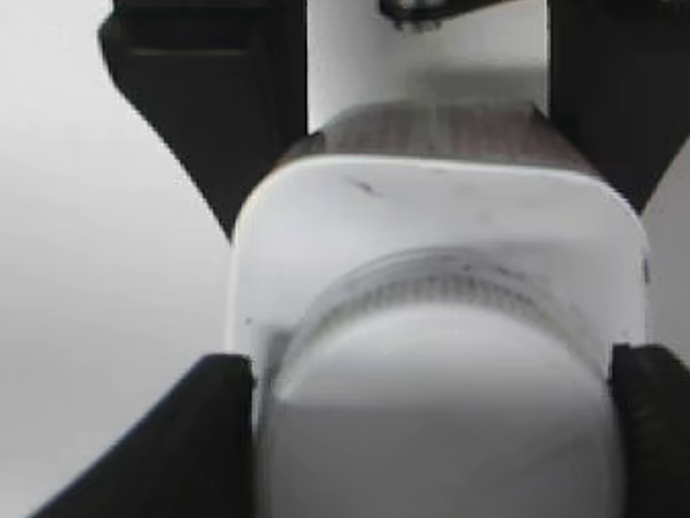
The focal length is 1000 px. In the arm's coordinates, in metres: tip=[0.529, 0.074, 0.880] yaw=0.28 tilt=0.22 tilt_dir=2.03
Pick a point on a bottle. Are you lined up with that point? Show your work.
Bottle: at (437, 218)
Going straight down, the gripper lands at: (431, 425)
Gap right in the picture ≈ 0.001 m
Gap up in the picture ≈ 0.023 m
Picture right, in the arm's axes = (cos(yaw), sin(yaw)) = (cos(0.28), sin(0.28)) = (0.961, 0.276)
Picture up, in the arm's axes = (-sin(yaw), cos(yaw)) = (-0.276, 0.961)
Move = gap right * picture right + gap up * picture up = 0.001 * (0.961, 0.276) + 0.023 * (-0.276, 0.961) = (-0.005, 0.022) m
Target = tip + move = (0.529, 0.074) + (-0.005, 0.022) = (0.524, 0.096) m
Length of the move = sqrt((-0.005)^2 + 0.022^2) = 0.023 m
Lined up (within 0.02 m)? 0.023 >= 0.02, so no
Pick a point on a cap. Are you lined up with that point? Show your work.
Cap: at (437, 459)
Going straight down, the gripper lands at: (431, 425)
Gap right in the picture ≈ 0.001 m
Gap up in the picture ≈ 0.004 m
Picture right, in the arm's axes = (cos(yaw), sin(yaw)) = (cos(0.28), sin(0.28)) = (0.961, 0.276)
Picture up, in the arm's axes = (-sin(yaw), cos(yaw)) = (-0.276, 0.961)
Move = gap right * picture right + gap up * picture up = 0.001 * (0.961, 0.276) + 0.004 * (-0.276, 0.961) = (0.000, 0.004) m
Target = tip + move = (0.529, 0.074) + (0.000, 0.004) = (0.529, 0.078) m
Length of the move = sqrt(0.000^2 + 0.004^2) = 0.004 m
Lined up (within 0.02 m)? 0.004 < 0.02, so yes
